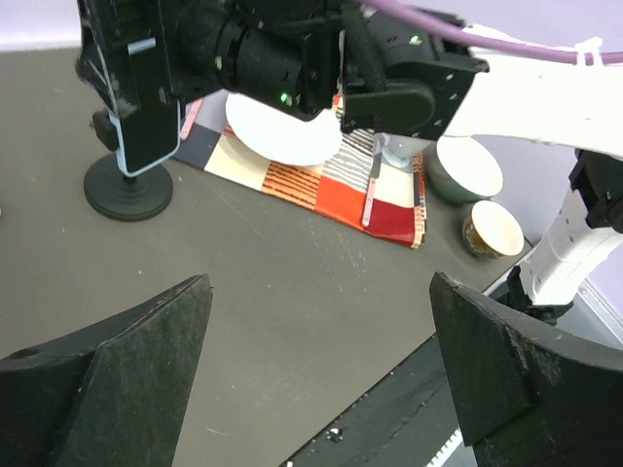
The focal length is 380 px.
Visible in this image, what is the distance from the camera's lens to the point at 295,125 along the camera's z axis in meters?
0.691

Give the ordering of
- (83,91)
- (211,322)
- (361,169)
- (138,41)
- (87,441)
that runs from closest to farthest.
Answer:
(87,441) → (138,41) → (211,322) → (83,91) → (361,169)

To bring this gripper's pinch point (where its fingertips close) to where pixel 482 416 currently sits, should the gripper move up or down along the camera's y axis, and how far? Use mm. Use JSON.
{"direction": "down", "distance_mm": 30}

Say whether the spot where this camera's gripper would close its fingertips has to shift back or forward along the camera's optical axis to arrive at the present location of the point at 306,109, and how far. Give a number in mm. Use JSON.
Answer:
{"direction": "forward", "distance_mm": 104}

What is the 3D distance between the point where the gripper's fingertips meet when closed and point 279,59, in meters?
0.155

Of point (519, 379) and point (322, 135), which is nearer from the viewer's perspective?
point (519, 379)

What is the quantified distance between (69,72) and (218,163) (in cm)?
27.3

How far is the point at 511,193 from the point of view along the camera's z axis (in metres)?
0.855

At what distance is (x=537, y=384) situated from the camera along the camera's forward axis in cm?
7.5

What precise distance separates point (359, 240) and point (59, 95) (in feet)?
1.682

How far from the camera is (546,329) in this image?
90mm

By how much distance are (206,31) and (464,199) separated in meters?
0.605

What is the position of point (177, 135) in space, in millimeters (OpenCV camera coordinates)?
(-159, -113, 434)

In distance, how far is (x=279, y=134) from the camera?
2.187ft

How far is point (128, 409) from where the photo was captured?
8.7cm

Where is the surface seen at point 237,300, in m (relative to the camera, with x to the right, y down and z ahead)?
(-0.107, 0.089, 0.510)

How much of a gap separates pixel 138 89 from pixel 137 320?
0.832 feet

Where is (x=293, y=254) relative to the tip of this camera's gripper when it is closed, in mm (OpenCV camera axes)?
(-36, 12, 429)

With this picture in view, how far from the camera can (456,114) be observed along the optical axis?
0.813 ft

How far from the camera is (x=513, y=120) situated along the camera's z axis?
0.259 m

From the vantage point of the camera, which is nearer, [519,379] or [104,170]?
[519,379]

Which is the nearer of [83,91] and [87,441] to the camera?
[87,441]

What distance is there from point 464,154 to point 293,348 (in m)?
0.540

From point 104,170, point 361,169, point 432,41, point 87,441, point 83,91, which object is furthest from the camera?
point 361,169

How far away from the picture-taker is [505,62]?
23.4 centimetres

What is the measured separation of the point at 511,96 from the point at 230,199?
0.429m

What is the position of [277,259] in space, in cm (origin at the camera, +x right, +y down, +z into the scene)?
(-5.7, 3.7, 56.5)
